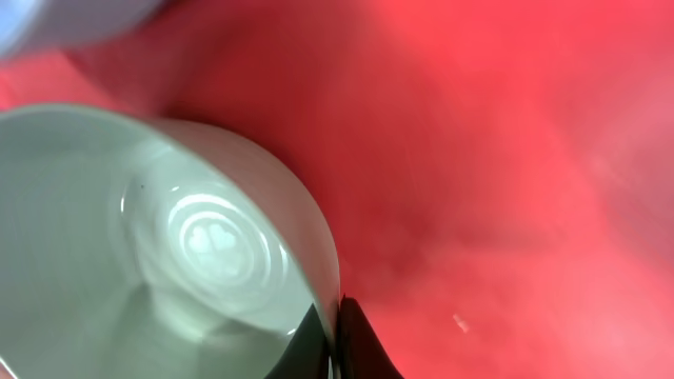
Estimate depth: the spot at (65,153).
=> I'd say 11.3 centimeters.
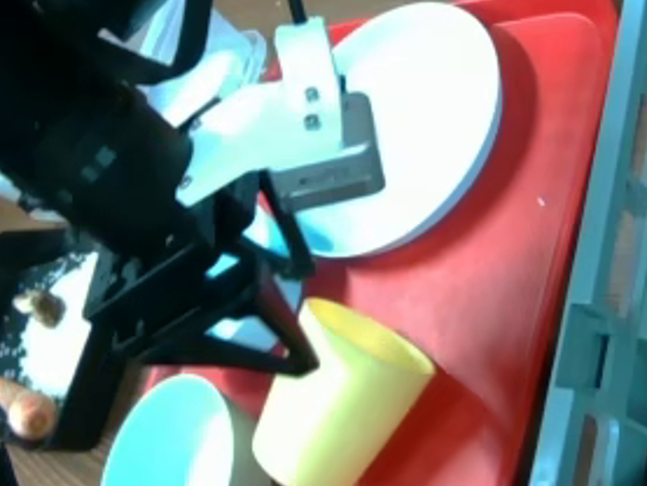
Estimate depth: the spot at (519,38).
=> I'd say 45.5 centimeters.
